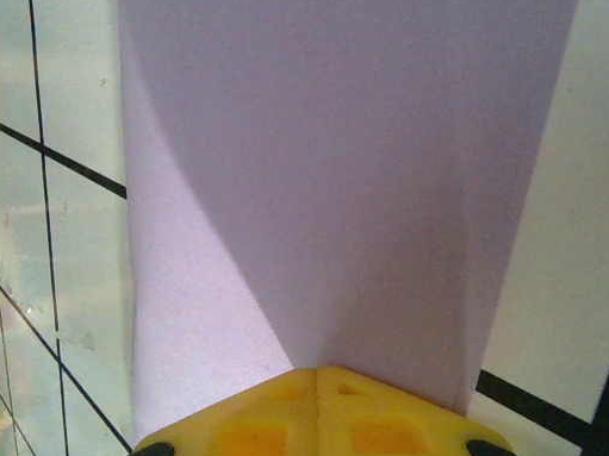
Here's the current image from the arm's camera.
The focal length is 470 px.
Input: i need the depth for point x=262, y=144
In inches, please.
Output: 3.6 inches
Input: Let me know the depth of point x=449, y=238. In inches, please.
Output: 2.7 inches
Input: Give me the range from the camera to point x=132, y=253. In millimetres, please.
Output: 140 millimetres
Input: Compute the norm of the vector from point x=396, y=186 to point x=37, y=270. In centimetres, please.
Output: 20.1 centimetres
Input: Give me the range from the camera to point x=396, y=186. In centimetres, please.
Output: 7.3 centimetres
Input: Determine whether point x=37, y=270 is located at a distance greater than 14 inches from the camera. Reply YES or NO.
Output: NO
